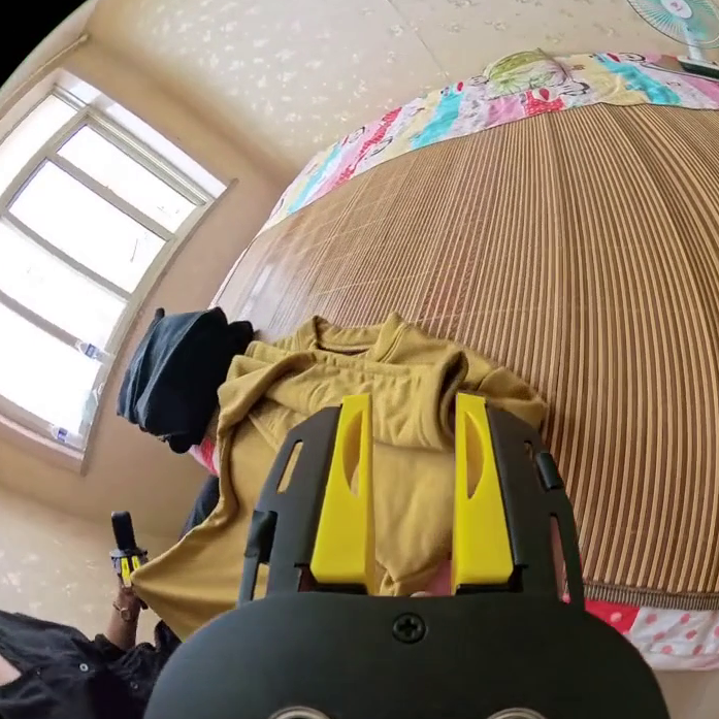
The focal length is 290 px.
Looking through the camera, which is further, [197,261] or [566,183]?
[197,261]

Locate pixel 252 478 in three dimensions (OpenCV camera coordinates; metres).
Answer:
(-0.180, 0.184, 0.427)

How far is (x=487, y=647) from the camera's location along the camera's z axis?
3.0 cm

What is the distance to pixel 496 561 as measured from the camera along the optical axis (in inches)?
1.96

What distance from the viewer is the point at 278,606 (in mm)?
42

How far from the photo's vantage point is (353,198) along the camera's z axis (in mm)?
775

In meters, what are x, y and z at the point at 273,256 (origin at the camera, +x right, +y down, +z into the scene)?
(-0.306, -0.366, 0.981)

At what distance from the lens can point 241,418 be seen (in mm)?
483

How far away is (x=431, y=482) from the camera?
20.4 cm

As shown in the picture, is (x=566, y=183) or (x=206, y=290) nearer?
(x=566, y=183)

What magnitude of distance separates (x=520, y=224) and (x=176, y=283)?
74.50 inches

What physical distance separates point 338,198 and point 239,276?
556mm

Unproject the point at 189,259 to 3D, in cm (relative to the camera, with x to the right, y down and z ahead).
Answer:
(-109.6, -65.9, 165.3)

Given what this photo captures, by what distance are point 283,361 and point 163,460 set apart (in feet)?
5.454

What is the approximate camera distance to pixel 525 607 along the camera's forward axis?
0.035 m

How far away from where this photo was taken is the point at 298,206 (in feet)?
3.817

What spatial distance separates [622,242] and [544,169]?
0.230 meters

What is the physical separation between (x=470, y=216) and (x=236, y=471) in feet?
1.906

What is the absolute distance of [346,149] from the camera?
1294mm

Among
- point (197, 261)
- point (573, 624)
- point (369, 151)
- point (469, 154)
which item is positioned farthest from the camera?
point (197, 261)

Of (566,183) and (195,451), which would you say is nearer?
(566,183)

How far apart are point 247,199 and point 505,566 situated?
2.322 meters

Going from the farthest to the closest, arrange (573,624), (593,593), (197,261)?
(197,261) > (593,593) > (573,624)
